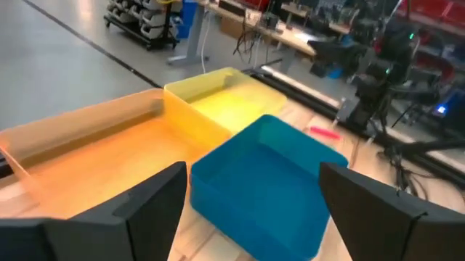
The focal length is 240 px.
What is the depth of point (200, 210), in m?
0.330
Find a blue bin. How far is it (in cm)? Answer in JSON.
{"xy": [269, 182], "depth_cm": 43.2}
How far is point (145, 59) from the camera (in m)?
2.752
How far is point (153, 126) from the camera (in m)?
0.463
